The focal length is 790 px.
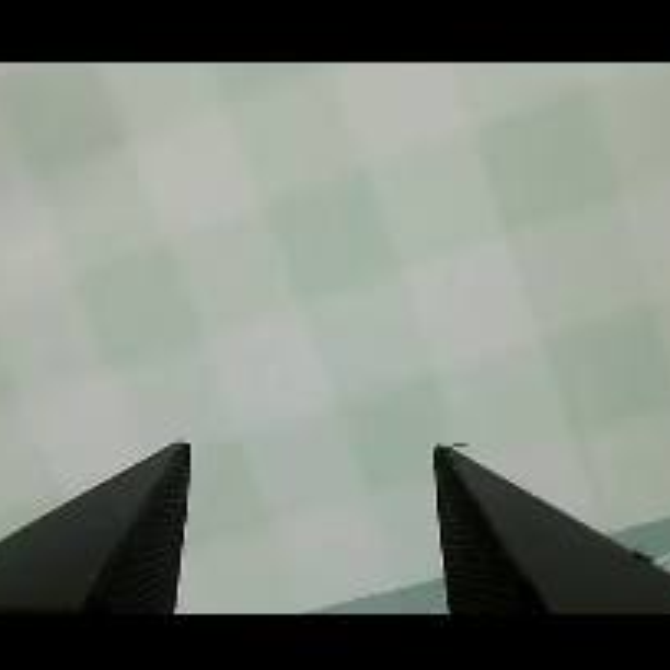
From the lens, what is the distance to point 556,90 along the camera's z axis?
10.51 inches

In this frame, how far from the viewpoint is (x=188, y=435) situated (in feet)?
0.996

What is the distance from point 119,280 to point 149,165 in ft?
0.145

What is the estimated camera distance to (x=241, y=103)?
28.0 cm

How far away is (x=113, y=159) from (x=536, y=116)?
0.495 ft

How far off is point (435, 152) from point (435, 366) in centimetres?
7.6

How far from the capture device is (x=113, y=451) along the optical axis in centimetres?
30.9

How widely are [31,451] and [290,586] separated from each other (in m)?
0.117

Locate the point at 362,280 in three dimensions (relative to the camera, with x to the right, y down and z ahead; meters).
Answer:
(0.010, -0.020, 0.286)

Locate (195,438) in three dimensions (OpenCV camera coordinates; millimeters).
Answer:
(-54, 40, 304)

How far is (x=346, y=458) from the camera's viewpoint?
0.298 metres

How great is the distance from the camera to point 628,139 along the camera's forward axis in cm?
26.7

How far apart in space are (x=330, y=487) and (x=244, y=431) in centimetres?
3.9

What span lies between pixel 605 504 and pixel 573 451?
23 mm

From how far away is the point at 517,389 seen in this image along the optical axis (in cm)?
28.6

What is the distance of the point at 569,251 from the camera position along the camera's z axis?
275 mm

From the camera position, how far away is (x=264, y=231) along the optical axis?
11.29 inches

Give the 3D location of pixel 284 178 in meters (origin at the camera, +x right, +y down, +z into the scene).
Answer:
(-0.018, -0.056, 0.283)
